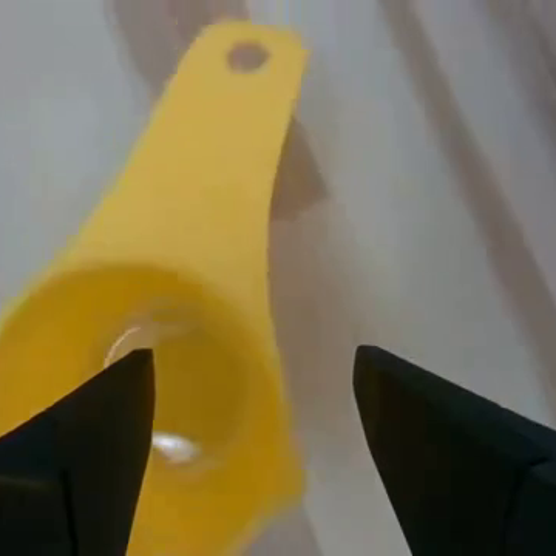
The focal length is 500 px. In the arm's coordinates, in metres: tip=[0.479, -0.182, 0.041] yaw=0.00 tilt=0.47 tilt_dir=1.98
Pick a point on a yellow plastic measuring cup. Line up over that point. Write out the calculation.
Yellow plastic measuring cup: pixel (156, 280)
Going straight down, the gripper lands at: (269, 357)
Error right in the image ≈ -0.026 m
Error up in the image ≈ 0.022 m
Image right, in the arm's axes = (cos(yaw), sin(yaw)) = (cos(0.00), sin(0.00)) = (1.000, 0.000)
Image up, in the arm's axes = (-sin(yaw), cos(yaw)) = (0.000, 1.000)
Move = error right · image right + error up · image up = -0.026 · (1.000, 0.000) + 0.022 · (0.000, 1.000) = (-0.026, 0.022) m
Target = tip + move = (0.479, -0.182) + (-0.026, 0.022) = (0.453, -0.160) m
Distance to move = √((-0.026)² + 0.022²) = 0.034 m
Already lined up (within 0.02 m)? 0.034 ≥ 0.02, so no
